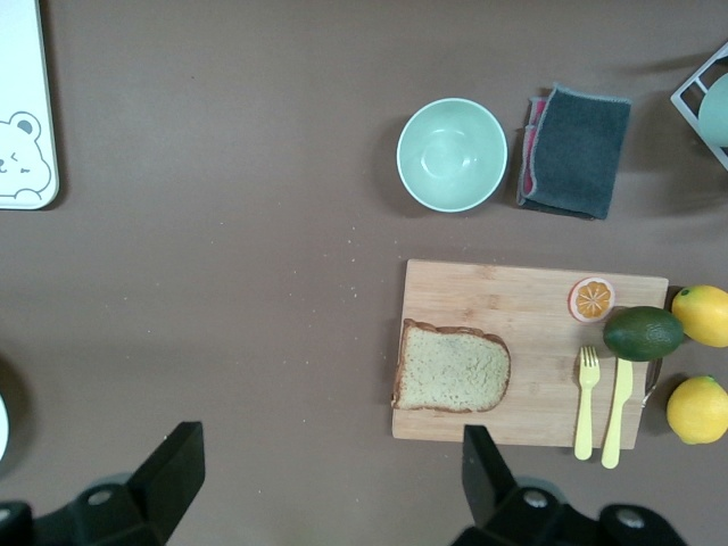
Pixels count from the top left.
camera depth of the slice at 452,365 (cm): 54
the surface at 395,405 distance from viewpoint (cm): 56
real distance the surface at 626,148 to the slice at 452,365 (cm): 34
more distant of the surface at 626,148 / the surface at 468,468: surface at 626,148
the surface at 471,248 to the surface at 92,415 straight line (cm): 54
